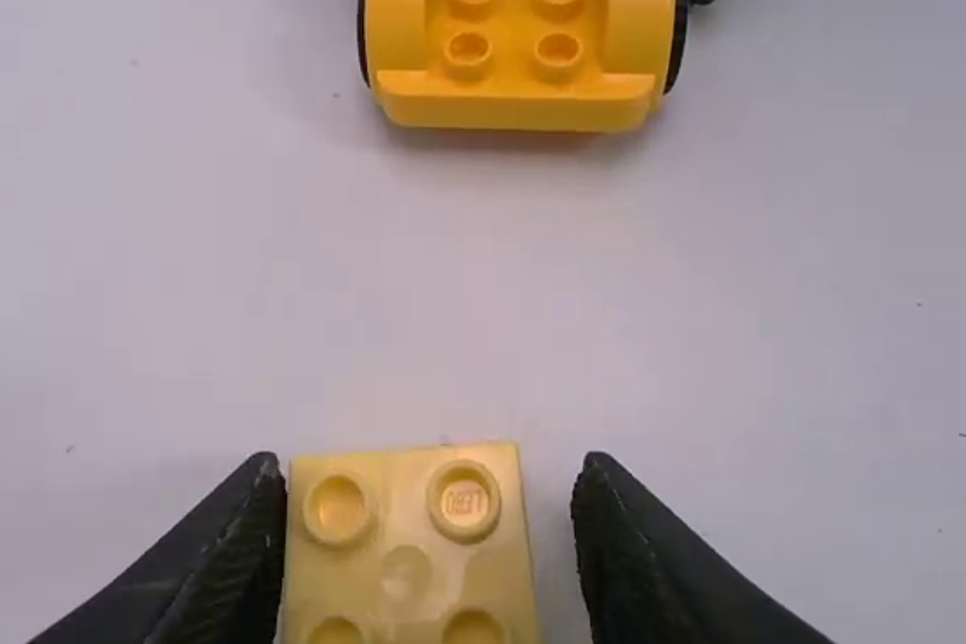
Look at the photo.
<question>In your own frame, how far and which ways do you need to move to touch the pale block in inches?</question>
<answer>0.1 to the left; 0.1 down; 0.5 back</answer>
